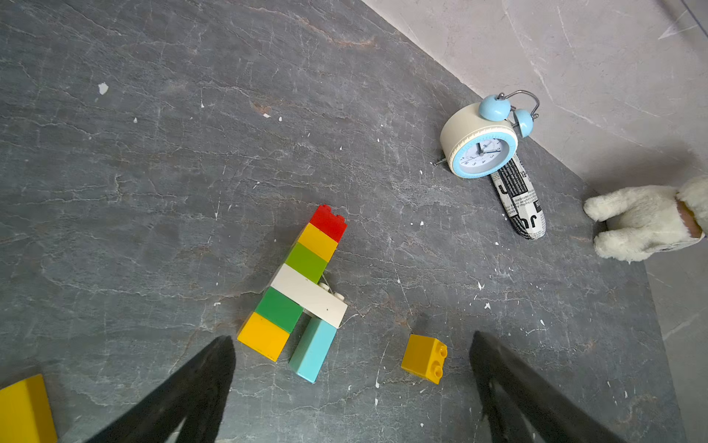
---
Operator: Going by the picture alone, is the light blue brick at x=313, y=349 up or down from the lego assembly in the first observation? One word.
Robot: down
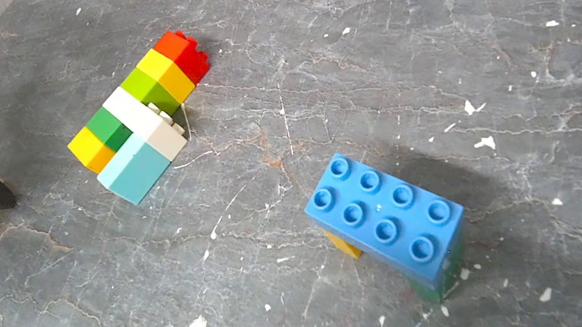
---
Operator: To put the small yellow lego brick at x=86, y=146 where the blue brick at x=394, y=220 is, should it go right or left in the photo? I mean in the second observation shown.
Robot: right
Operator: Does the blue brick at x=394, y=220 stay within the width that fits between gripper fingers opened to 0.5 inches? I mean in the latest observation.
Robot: no
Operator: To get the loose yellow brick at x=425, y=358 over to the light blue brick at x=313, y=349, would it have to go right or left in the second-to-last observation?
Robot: left
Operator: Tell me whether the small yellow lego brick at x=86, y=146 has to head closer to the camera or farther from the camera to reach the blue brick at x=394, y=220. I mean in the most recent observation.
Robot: closer
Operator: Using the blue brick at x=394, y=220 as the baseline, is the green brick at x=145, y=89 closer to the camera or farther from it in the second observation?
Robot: farther
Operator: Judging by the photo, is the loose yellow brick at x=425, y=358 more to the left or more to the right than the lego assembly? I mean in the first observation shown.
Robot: right
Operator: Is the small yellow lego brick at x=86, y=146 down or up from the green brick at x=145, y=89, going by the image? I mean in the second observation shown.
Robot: down
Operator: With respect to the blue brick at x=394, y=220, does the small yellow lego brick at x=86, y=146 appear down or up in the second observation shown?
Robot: up
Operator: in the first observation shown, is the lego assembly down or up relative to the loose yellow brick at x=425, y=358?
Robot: up
